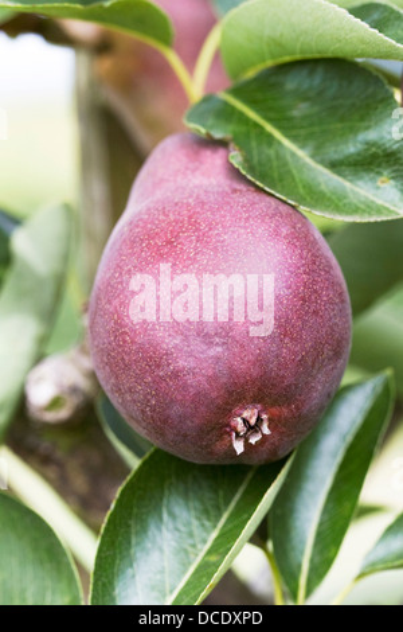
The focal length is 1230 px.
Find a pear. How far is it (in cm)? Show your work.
Position in the image: (218, 311)
Edge pixels: (175, 136), (253, 461)
Size in pixels = sqrt((253 - 175)**2 + (461 - 136)**2) = 334 px
Physical size ~ 8.1 cm
Depth = focal length * physical size / size in pixels = 1230 * 8.1 / 334 = 29.8 cm
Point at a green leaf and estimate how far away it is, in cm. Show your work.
Position in the image: (327, 484)
Edge pixels: (292, 597), (375, 377)
Size in pixels = sqrt((375 - 292)**2 + (597 - 377)**2) = 235 px
Physical size ~ 7.0 cm
Depth = focal length * physical size / size in pixels = 1230 * 7.0 / 235 = 36.6 cm
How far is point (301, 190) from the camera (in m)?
0.322
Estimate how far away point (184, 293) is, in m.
0.292
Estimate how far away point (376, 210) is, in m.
0.316
